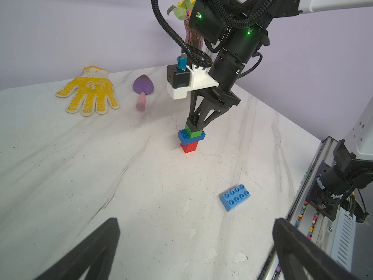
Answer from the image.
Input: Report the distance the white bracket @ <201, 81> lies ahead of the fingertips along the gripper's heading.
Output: 9.2 inches
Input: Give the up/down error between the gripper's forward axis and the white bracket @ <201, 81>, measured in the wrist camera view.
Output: up by 1.8 inches
